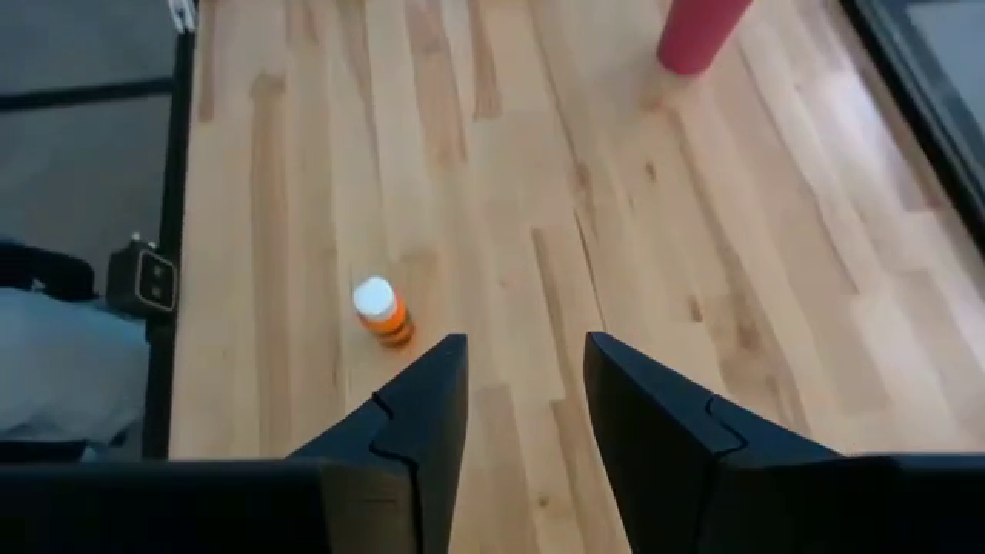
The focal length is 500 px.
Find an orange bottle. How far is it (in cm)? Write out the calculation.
Pixel: (380, 307)
Edge pixels: (366, 328), (401, 298)
Apparent size = √((401 - 366)² + (328 - 298)²) = 46 px
Physical size ≈ 3.2 cm
Depth = focal length · physical size / apparent size = 500 · 3.2 / 46 = 34.8 cm
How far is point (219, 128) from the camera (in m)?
0.503
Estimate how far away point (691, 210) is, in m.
0.471
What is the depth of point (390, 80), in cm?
52.5
